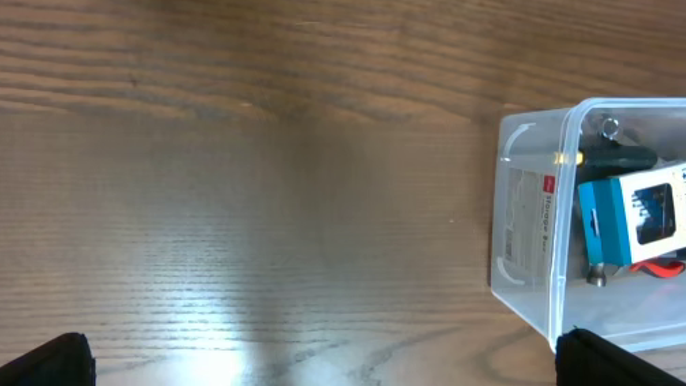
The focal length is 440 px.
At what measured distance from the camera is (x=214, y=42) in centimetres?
31.1

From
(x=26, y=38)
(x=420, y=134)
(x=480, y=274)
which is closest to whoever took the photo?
(x=26, y=38)

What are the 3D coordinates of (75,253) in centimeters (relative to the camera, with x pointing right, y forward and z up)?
(-18.7, 30.7, -4.2)

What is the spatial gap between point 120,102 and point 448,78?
24.7 centimetres

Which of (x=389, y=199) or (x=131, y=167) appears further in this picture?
(x=389, y=199)

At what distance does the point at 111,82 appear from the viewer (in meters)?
0.297

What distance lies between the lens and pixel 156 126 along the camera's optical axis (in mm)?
309

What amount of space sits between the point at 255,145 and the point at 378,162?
0.321 feet

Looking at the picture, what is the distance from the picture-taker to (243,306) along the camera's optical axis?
34.5cm

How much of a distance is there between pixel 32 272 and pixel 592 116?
1.538 feet

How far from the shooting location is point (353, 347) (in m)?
0.375

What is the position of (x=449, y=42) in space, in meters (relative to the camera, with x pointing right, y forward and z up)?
(0.086, 0.357, 0.121)

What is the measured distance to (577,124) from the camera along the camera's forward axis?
0.288 m

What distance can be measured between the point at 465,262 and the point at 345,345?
12.7 cm

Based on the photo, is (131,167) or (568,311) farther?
(568,311)

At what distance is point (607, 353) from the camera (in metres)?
0.076

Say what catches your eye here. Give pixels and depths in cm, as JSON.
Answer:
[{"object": "container", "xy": [533, 224], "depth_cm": 33.2}]

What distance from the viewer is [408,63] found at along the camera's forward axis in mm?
350
